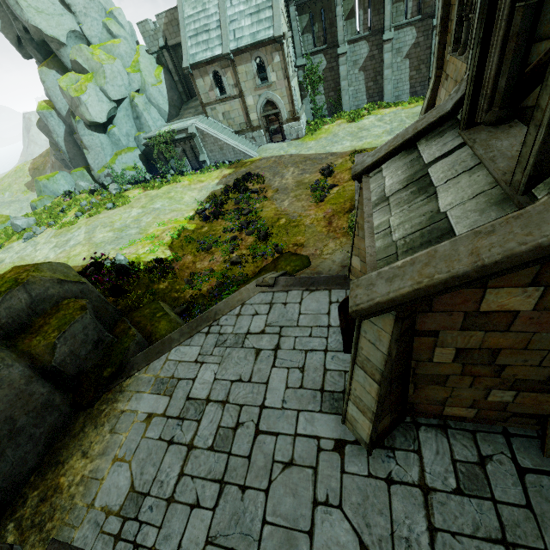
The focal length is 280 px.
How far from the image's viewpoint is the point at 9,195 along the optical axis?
172ft

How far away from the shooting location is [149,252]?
49.4 ft

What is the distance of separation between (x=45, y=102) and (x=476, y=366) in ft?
135

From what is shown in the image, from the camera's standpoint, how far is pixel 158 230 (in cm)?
1755

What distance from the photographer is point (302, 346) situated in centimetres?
805

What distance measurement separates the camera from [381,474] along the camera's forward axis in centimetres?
546

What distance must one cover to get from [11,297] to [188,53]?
24.2 metres

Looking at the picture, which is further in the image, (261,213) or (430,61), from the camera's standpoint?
(430,61)

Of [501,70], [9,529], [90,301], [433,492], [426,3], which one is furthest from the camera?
[426,3]

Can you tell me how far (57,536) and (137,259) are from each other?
10737 millimetres

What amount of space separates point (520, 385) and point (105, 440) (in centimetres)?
952

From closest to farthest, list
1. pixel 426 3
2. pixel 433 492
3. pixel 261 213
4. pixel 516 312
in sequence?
1. pixel 516 312
2. pixel 433 492
3. pixel 261 213
4. pixel 426 3

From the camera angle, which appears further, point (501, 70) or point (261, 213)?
point (261, 213)

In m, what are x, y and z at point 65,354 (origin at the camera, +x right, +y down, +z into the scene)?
(-6.34, 2.41, 8.34)

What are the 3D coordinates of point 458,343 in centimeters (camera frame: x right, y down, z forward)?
(269, 100, 404)

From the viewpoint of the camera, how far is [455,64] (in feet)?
34.3

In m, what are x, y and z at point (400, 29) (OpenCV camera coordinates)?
(10.32, -20.24, 22.69)

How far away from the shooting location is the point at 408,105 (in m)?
23.6

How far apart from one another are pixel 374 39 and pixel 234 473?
31.4m

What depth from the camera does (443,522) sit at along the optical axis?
4.79 metres

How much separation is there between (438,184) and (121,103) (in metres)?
31.4

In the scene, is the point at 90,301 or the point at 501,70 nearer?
the point at 501,70

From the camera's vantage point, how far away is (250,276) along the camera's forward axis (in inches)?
494
